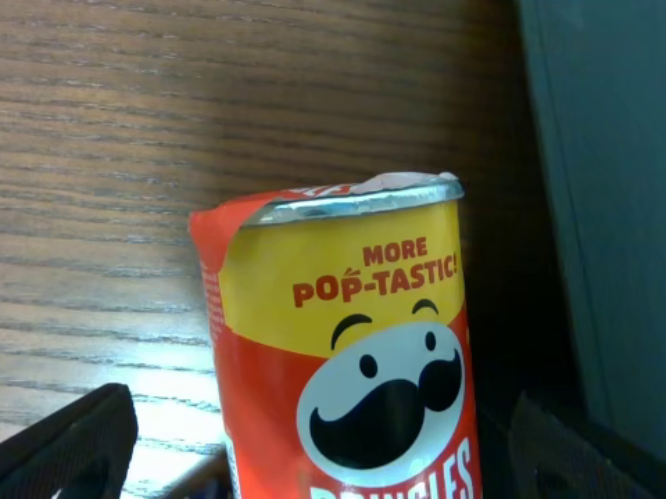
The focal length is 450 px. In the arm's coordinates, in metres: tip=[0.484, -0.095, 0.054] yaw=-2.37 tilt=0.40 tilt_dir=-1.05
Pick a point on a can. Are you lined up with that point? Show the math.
Can: pixel (344, 348)
Where the gripper would land: (315, 409)
Offset right in the picture: about 0.005 m
Offset up in the picture: about 0.015 m
Picture right, in the arm's axes = (cos(yaw), sin(yaw)) = (cos(-2.37), sin(-2.37)) = (-0.717, -0.697)
Picture up, in the arm's axes = (-sin(yaw), cos(yaw)) = (0.697, -0.717)
Move = offset right * picture right + offset up * picture up = 0.005 * (-0.717, -0.697) + 0.015 * (0.697, -0.717) = (0.007, -0.014) m
Goal = tip + move = (0.484, -0.095) + (0.007, -0.014) = (0.491, -0.109) m
Distance to move = sqrt(0.007^2 + (-0.014)^2) = 0.016 m
Lined up (within 0.02 m)? 0.016 < 0.02, so yes
